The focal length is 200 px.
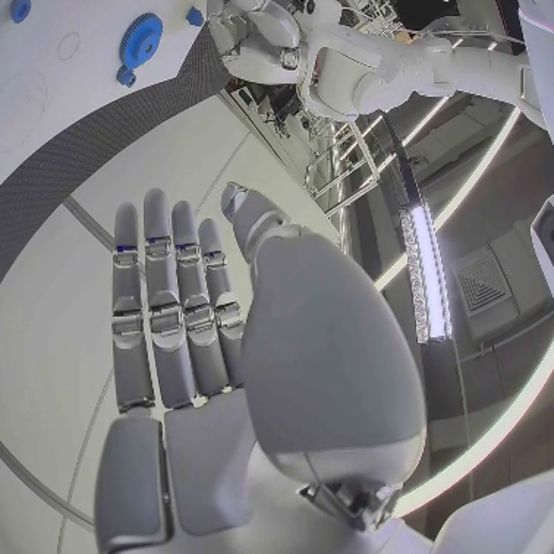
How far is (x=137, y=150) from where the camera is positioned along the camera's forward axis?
804 mm

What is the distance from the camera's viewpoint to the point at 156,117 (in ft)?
1.168

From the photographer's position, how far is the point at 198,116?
103.7 centimetres

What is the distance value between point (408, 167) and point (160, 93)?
797 millimetres

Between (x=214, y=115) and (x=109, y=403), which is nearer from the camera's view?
(x=109, y=403)

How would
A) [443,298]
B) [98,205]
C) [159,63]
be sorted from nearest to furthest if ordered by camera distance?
1. [159,63]
2. [443,298]
3. [98,205]

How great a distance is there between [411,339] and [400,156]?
76.15 inches

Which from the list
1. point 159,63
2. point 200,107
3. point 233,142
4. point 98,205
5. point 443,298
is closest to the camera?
point 159,63

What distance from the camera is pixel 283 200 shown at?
139.2cm

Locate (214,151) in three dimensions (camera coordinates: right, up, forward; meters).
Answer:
(-0.421, 0.688, 1.208)

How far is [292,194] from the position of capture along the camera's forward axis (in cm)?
141.4

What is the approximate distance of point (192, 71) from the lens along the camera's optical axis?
32.6 cm

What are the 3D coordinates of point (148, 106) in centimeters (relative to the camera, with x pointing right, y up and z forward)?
(-25.5, 27.5, 28.7)

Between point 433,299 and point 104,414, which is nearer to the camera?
point 433,299

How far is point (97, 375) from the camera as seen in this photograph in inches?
30.71

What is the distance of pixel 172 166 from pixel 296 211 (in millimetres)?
877

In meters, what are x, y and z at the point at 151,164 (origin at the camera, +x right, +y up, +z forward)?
(-0.692, 0.498, 0.894)

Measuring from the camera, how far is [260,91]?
1.680m

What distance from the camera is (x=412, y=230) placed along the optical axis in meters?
0.587

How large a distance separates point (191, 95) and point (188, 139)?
0.727 meters

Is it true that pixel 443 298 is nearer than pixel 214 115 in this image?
Yes

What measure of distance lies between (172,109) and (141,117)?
0.457ft

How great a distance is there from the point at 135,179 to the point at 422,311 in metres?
1.329
